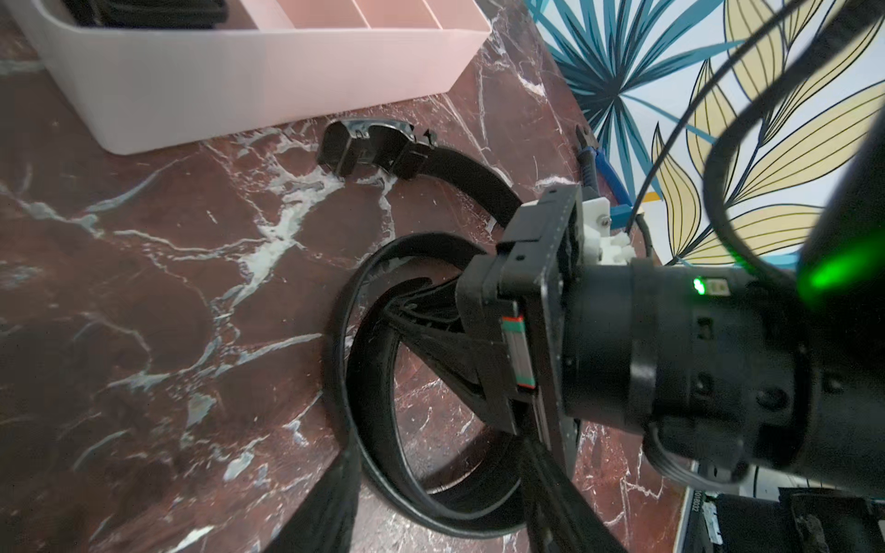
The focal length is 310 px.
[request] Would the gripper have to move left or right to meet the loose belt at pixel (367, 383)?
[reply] Left
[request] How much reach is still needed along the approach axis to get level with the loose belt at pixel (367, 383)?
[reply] 6.8 cm
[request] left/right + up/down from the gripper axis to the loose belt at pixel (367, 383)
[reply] Left by 4.2 cm, then down by 4.2 cm
